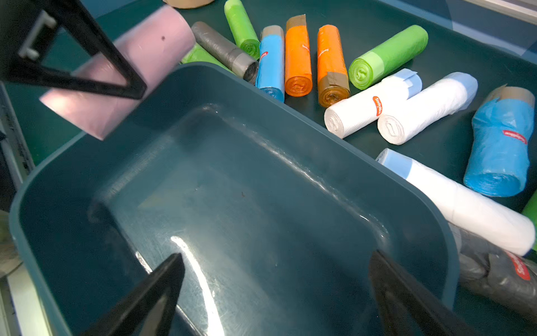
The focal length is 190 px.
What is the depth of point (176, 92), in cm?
26.6
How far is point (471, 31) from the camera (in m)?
0.38
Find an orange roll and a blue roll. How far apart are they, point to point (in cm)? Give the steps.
Orange roll: at (299, 83), depth: about 30.5 cm
Blue roll: at (269, 82), depth: about 28.8 cm
Offset in the image plane: about 4.9 cm
Depth offset = 30.5 - 28.8 = 1.7 cm
Straight-line distance = sqrt(offset in the image plane^2 + depth offset^2) = sqrt(4.9^2 + 1.7^2) = 5.2 cm
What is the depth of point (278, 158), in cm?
26.7
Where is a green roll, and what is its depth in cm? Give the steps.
Location: (247, 41)
Edges: (232, 34), (252, 25)
Apparent span = sqrt((252 - 232)^2 + (34 - 25)^2) = 22 px
Real span: about 3.9 cm
Depth = focal length * real span / apparent span = 190 * 3.9 / 22 = 33.7 cm
